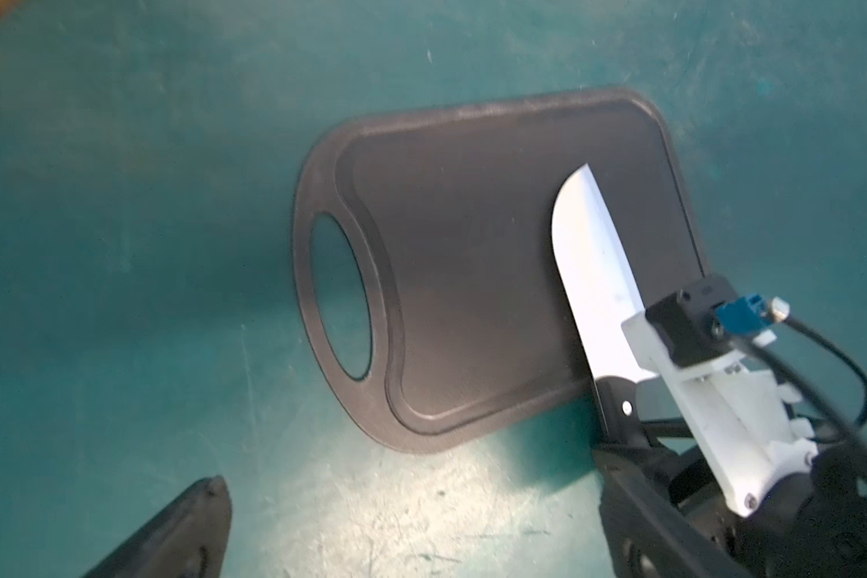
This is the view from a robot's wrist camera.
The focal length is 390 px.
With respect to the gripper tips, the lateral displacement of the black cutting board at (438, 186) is 13 millimetres to the right.
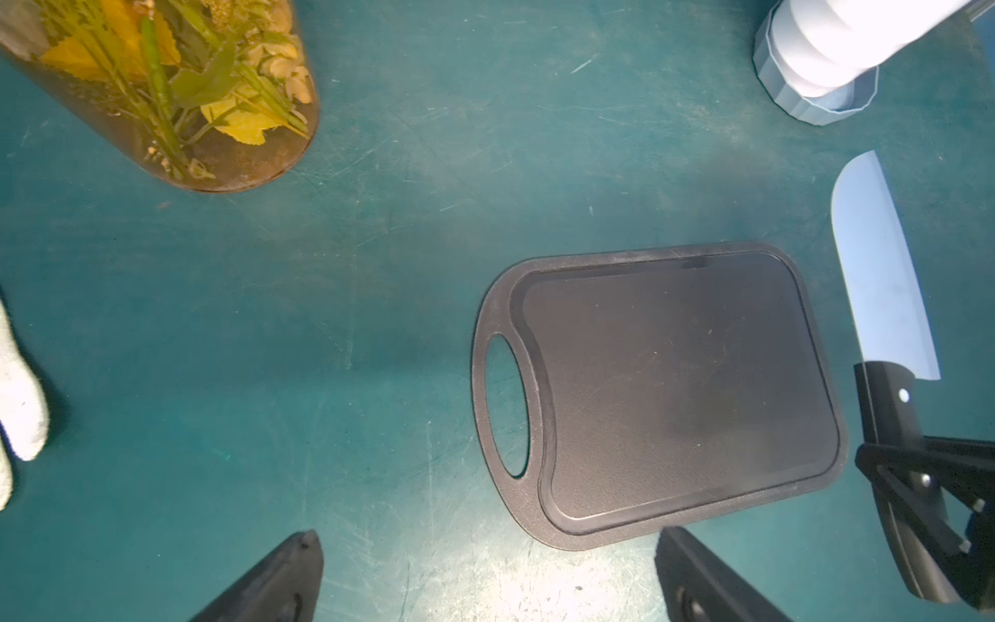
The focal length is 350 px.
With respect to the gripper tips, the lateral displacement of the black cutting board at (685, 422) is 151 millimetres to the right.
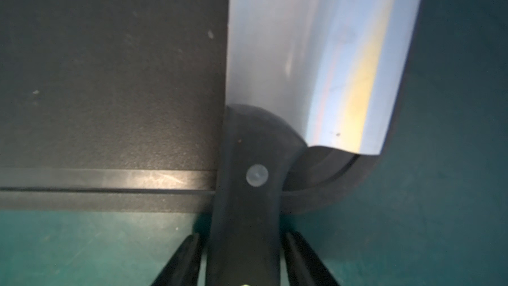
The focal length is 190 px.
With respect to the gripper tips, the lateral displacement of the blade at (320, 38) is 25 millimetres to the right.
